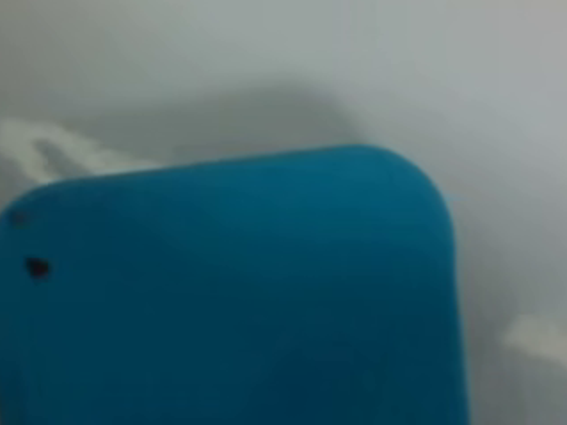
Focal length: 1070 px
Q: How far is the surface at (454, 107) from where the picture was taken?
(A) 7.2 cm
(B) 13.7 cm
A: B
Q: Say how far the surface at (454, 107) is from the surface at (166, 205).
(A) 7.2 cm
(B) 4.2 cm
A: B
Q: Tell me how much more distant the surface at (502, 121) is than the surface at (166, 205).
A: 2.2 cm
Q: Measure the straight-line distance from the surface at (502, 121) to the surface at (178, 384).
(A) 5.4 cm
(B) 8.8 cm
A: A
Q: Estimate depth: the surface at (198, 120).
(A) 1.3 cm
(B) 13.4 cm
(C) 2.8 cm
(D) 6.2 cm
A: B
Q: How much distance separates the camera from the surface at (178, 384)?
(A) 11.4 cm
(B) 7.6 cm
(C) 17.3 cm
(D) 5.0 cm
A: A
Q: The surface at (482, 312): less than 7 cm from camera?
(A) No
(B) Yes
A: A
Q: What's the depth of the surface at (47, 328) in this frame?
(A) 11.3 cm
(B) 20.6 cm
A: A
